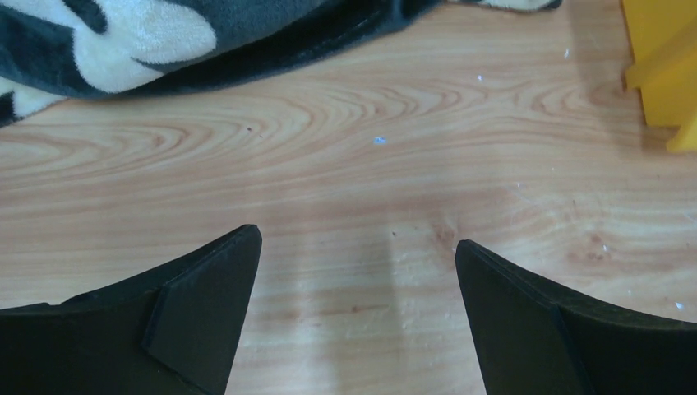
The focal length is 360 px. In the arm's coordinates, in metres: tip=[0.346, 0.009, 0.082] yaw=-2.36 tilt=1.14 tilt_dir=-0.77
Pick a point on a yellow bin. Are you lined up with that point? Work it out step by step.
Yellow bin: pixel (662, 20)
Spot straight below the gripper: (359, 262)
Error right in the image ≈ 0.181 m
Error up in the image ≈ 0.141 m
Image right, in the arm's axes = (cos(yaw), sin(yaw)) = (cos(-2.36), sin(-2.36)) = (-0.710, -0.704)
Image up, in the arm's axes = (-sin(yaw), cos(yaw)) = (0.704, -0.710)
Move = error right × image right + error up × image up = 0.181 × (-0.710, -0.704) + 0.141 × (0.704, -0.710) = (-0.029, -0.228) m
New position = tip + move = (0.346, 0.009) + (-0.029, -0.228) = (0.317, -0.219) m
Length of the move = √((-0.029)² + (-0.228)²) = 0.230 m
Lined up (within 0.02 m)? 0.230 ≥ 0.02, so no
